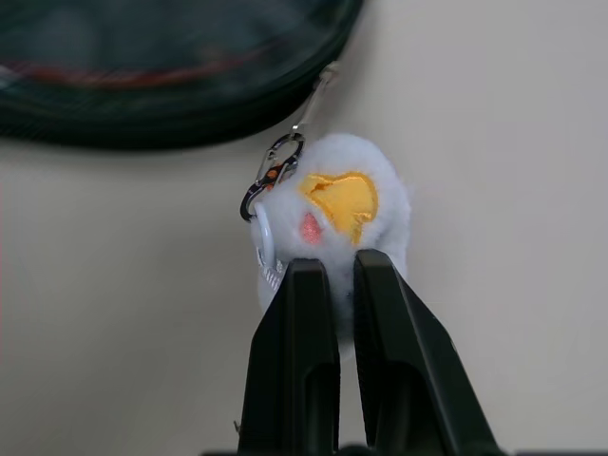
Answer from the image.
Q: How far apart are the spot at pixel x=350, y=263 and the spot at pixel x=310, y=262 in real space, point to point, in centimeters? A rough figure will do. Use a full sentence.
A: Going straight from the spot at pixel x=350, y=263 to the spot at pixel x=310, y=262 covers 1 cm.
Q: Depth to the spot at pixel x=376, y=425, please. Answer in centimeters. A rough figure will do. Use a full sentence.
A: The spot at pixel x=376, y=425 has a depth from the camera of 7 cm.
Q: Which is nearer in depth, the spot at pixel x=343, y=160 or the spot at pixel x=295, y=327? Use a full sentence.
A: Looking at the spot at pixel x=343, y=160 and the spot at pixel x=295, y=327, what sits nearer the lens is the spot at pixel x=295, y=327.
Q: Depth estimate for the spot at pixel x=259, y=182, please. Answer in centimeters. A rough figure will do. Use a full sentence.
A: Measured from the camera, the spot at pixel x=259, y=182 is 12 cm away.
